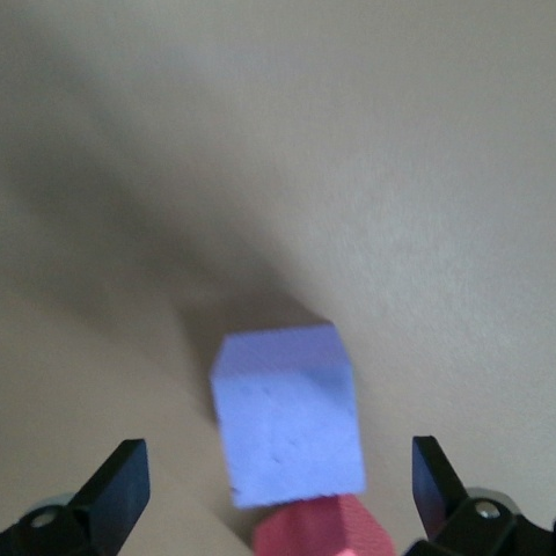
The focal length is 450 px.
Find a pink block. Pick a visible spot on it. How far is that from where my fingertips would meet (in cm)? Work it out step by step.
Where the fingertips would meet: pixel (281, 443), depth ≈ 16.4 cm
Pink block: pixel (335, 526), depth ≈ 22.5 cm
Forward = object depth − fingertip depth = 22.5 − 16.4 = 6.1 cm
Right of the fingertips ≈ 2.3 cm
Down from the fingertips ≈ 6.5 cm
Distance = √(forward² + right² + down²) = √(6.1² + 2.3² + 6.5²) = 9.2 cm
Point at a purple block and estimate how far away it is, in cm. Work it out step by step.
Location: (283, 388)
Edge pixels: (221, 423), (355, 406)
Apparent size = √((355 − 221)² + (423 − 406)²) = 135 px
Physical size ≈ 5.6 cm
Depth = focal length × physical size ÷ apparent size = 450 × 5.6 ÷ 135 = 18.7 cm
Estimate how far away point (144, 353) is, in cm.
24.1
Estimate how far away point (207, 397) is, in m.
0.248
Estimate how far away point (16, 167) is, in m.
0.218
